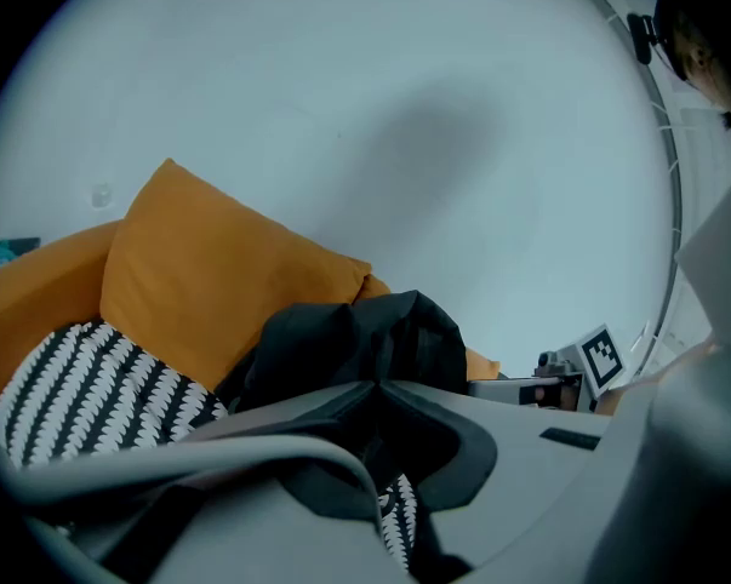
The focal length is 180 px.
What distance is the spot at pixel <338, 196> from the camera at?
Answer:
~38 cm.
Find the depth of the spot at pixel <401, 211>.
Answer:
~40 cm.
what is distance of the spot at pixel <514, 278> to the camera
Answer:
~47 cm.
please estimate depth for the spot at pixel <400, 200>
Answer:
~39 cm.
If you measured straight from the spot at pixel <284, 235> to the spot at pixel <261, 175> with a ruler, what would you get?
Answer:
~21 cm.
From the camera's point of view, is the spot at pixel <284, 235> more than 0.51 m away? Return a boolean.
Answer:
False
